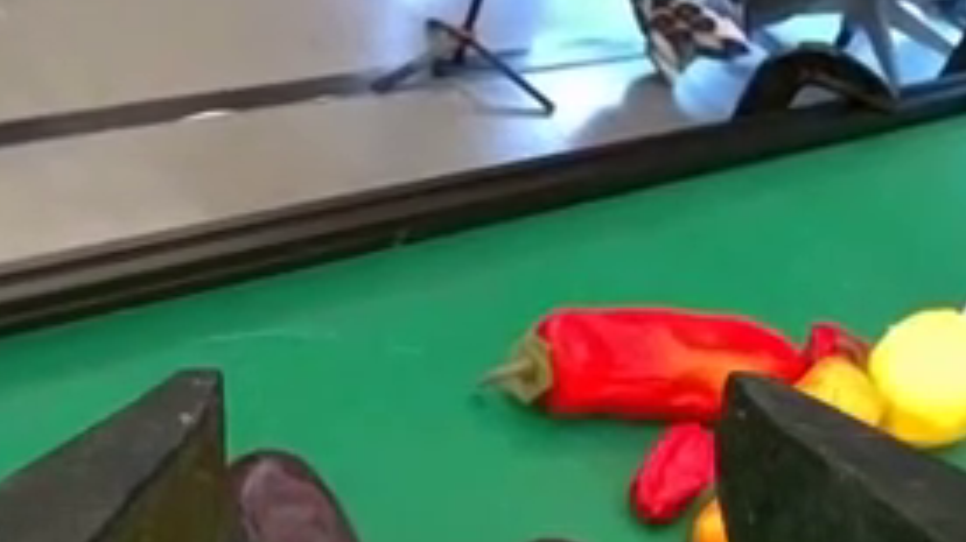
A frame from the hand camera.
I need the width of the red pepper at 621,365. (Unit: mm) I'd put it at 39 millimeters.
